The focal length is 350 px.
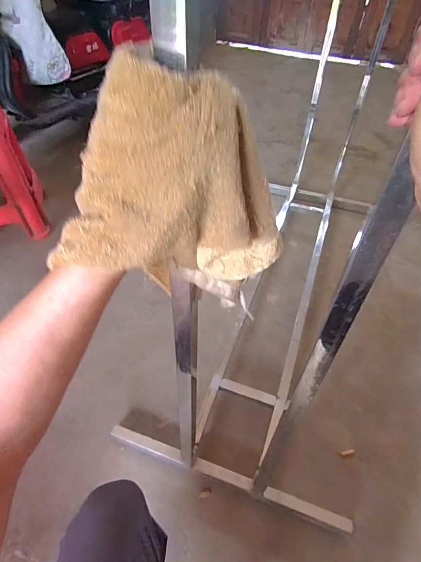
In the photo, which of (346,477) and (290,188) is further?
(290,188)

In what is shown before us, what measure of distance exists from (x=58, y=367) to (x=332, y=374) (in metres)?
0.933

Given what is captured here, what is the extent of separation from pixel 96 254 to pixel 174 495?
2.515ft

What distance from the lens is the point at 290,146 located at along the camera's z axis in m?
2.149

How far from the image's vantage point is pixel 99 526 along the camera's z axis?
52.4cm

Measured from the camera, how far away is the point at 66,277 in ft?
0.821

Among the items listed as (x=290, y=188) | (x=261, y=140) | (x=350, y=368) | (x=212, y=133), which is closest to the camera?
(x=212, y=133)

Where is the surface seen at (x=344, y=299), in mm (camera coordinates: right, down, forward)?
(124, 17, 320)

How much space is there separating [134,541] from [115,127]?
1.824ft

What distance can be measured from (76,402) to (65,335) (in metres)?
0.741

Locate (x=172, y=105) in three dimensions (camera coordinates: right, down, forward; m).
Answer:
(-0.025, -0.117, 0.231)

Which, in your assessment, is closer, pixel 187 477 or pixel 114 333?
pixel 187 477

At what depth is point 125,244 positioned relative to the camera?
24.7 centimetres

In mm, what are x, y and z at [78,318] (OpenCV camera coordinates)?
(-99, 28, 258)

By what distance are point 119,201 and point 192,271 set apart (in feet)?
0.464

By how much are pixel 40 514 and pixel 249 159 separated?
0.875 meters

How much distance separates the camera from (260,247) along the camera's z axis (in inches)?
13.20

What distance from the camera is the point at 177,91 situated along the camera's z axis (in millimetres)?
229

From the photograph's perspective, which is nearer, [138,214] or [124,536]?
[138,214]

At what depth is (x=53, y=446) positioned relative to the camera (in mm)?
833

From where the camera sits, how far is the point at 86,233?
9.66 inches

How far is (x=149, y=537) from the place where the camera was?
532 mm

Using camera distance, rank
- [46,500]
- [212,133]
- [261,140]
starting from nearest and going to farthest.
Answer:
[212,133]
[46,500]
[261,140]
